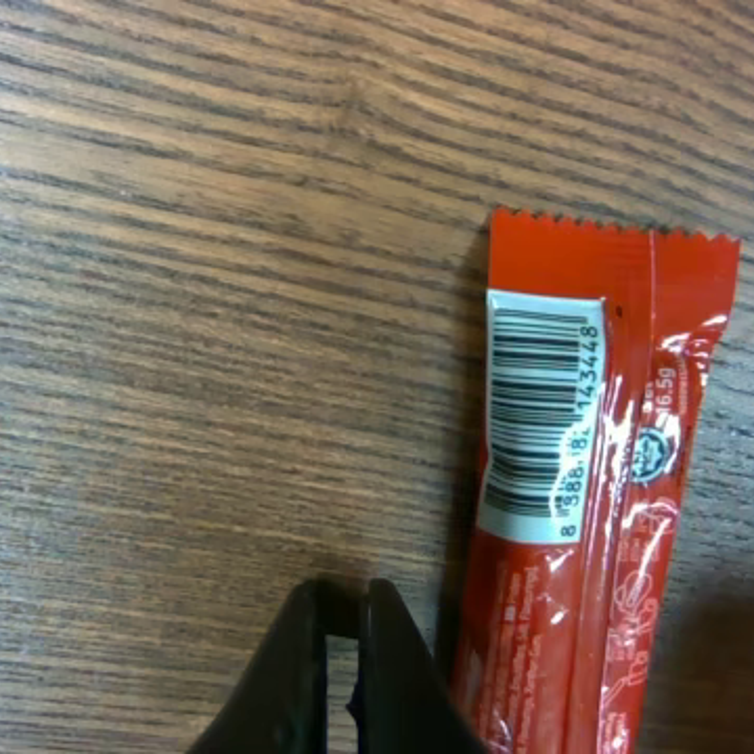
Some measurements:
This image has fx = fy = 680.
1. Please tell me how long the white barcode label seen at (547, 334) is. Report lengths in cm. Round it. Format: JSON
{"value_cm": 3}
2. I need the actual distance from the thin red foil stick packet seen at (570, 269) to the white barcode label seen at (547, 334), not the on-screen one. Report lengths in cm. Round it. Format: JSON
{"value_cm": 1}
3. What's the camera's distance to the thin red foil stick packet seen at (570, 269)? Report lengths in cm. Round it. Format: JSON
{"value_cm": 8}
